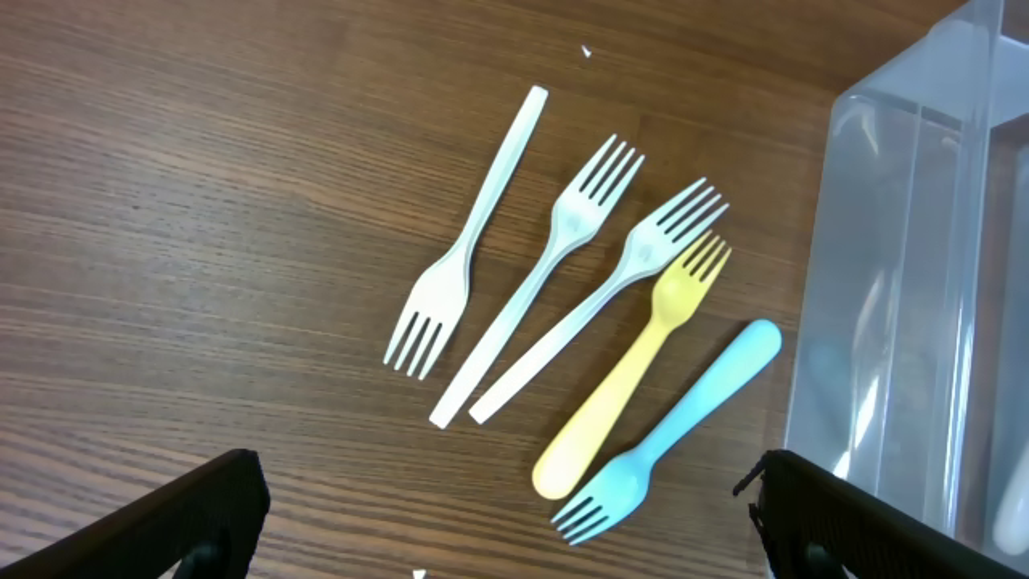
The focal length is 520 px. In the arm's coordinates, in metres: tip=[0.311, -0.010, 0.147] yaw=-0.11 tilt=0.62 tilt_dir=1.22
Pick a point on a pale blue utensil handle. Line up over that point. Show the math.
Pale blue utensil handle: pixel (751, 351)
Where the gripper would land: (455, 408)
Gap right in the picture ~ 0.155 m
Gap up in the picture ~ 0.029 m
Picture right, in the arm's axes = (cos(yaw), sin(yaw)) = (cos(-0.11), sin(-0.11)) = (0.994, -0.110)
Picture up, in the arm's axes = (-sin(yaw), cos(yaw)) = (0.110, 0.994)
Move = gap right * picture right + gap up * picture up = 0.155 * (0.994, -0.110) + 0.029 * (0.110, 0.994) = (0.157, 0.012) m
New position = tip + move = (0.311, -0.010) + (0.157, 0.012) = (0.468, 0.002) m
Length of the move = sqrt(0.157**2 + 0.012**2) = 0.157 m
Lined up to begin with (within 0.02 m)? 0.157 >= 0.02, so no
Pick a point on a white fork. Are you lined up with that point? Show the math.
White fork: pixel (587, 200)
Where the gripper would land: (455, 408)
Gap right in the picture ~ 0.066 m
Gap up in the picture ~ 0.107 m
Picture right, in the arm's axes = (cos(yaw), sin(yaw)) = (cos(-0.11), sin(-0.11)) = (0.994, -0.110)
Picture up, in the arm's axes = (-sin(yaw), cos(yaw)) = (0.110, 0.994)
Move = gap right * picture right + gap up * picture up = 0.066 * (0.994, -0.110) + 0.107 * (0.110, 0.994) = (0.077, 0.099) m
New position = tip + move = (0.311, -0.010) + (0.077, 0.099) = (0.388, 0.089) m
Length of the move = sqrt(0.077**2 + 0.099**2) = 0.125 m
Lined up (within 0.02 m)? 0.125 >= 0.02, so no
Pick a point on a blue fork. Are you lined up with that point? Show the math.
Blue fork: pixel (613, 492)
Where the gripper would land: (455, 408)
Gap right in the picture ~ 0.075 m
Gap up in the picture ~ -0.039 m
Picture right, in the arm's axes = (cos(yaw), sin(yaw)) = (cos(-0.11), sin(-0.11)) = (0.994, -0.110)
Picture up, in the arm's axes = (-sin(yaw), cos(yaw)) = (0.110, 0.994)
Move = gap right * picture right + gap up * picture up = 0.075 * (0.994, -0.110) + (-0.039) * (0.110, 0.994) = (0.070, -0.047) m
New position = tip + move = (0.311, -0.010) + (0.070, -0.047) = (0.381, -0.057) m
Length of the move = sqrt(0.070**2 + (-0.047)**2) = 0.084 m
Lined up (within 0.02 m)? 0.084 >= 0.02, so no
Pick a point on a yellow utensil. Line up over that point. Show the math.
Yellow utensil: pixel (687, 279)
Where the gripper would land: (455, 408)
Gap right in the picture ~ 0.120 m
Gap up in the picture ~ 0.068 m
Picture right, in the arm's axes = (cos(yaw), sin(yaw)) = (cos(-0.11), sin(-0.11)) = (0.994, -0.110)
Picture up, in the arm's axes = (-sin(yaw), cos(yaw)) = (0.110, 0.994)
Move = gap right * picture right + gap up * picture up = 0.120 * (0.994, -0.110) + 0.068 * (0.110, 0.994) = (0.127, 0.054) m
New position = tip + move = (0.311, -0.010) + (0.127, 0.054) = (0.438, 0.044) m
Length of the move = sqrt(0.127**2 + 0.054**2) = 0.138 m
Lined up to begin with (within 0.02 m)? 0.138 >= 0.02, so no
